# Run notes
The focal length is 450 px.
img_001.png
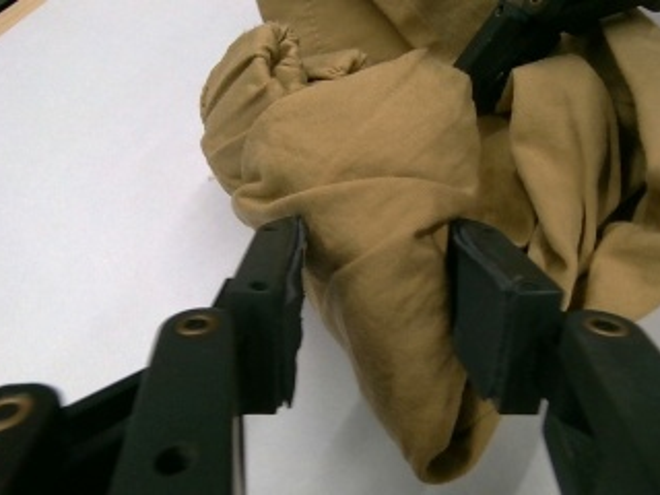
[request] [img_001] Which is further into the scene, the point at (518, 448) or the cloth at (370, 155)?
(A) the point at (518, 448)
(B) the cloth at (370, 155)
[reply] (A) the point at (518, 448)
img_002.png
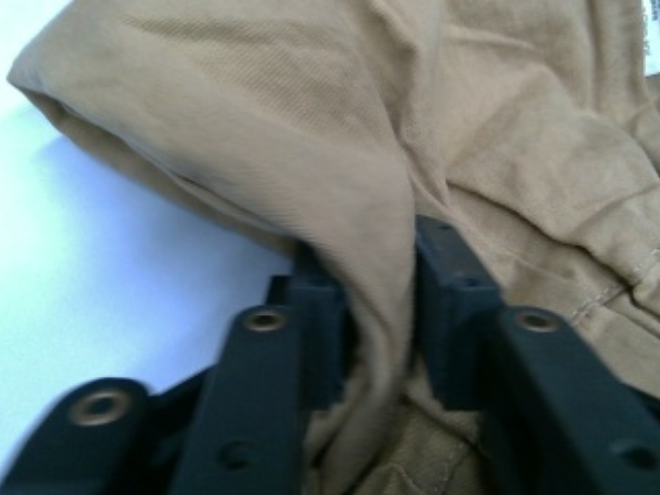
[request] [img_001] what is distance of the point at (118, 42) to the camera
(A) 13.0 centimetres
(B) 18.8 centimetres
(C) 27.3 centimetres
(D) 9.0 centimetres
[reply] (C) 27.3 centimetres
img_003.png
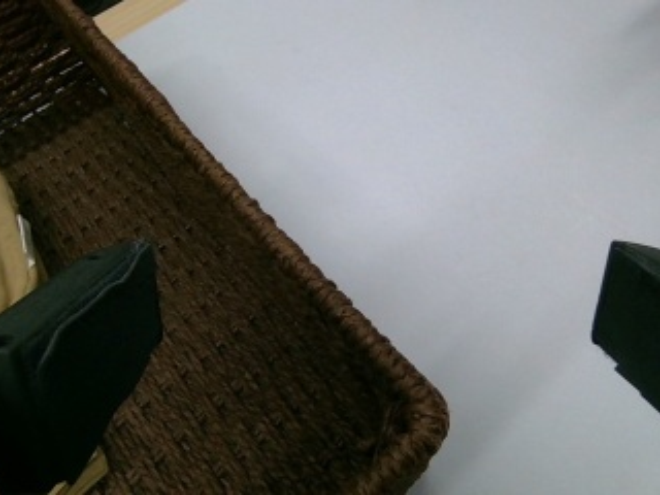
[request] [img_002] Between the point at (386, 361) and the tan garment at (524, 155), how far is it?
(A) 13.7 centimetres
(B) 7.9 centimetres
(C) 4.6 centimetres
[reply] (B) 7.9 centimetres
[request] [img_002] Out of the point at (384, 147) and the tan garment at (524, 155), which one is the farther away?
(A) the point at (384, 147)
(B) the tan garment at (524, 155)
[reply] (B) the tan garment at (524, 155)
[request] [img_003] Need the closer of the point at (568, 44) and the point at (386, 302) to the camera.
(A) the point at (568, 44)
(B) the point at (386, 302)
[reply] (B) the point at (386, 302)
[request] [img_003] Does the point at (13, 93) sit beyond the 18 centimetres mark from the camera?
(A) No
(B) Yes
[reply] (B) Yes
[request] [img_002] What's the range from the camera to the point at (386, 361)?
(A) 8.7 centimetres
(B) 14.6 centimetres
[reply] (A) 8.7 centimetres
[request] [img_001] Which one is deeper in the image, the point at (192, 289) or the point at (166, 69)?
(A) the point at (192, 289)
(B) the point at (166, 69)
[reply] (B) the point at (166, 69)
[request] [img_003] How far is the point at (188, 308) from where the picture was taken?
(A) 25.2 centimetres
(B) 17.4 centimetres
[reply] (A) 25.2 centimetres
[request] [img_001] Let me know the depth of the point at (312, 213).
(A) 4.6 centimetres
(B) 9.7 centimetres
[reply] (B) 9.7 centimetres
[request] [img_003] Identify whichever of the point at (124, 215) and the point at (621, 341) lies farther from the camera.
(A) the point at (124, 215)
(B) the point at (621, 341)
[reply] (A) the point at (124, 215)
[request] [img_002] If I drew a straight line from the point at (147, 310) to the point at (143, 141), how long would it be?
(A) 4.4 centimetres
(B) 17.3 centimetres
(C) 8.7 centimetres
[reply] (A) 4.4 centimetres
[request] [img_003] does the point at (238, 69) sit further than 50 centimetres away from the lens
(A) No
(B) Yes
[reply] (A) No
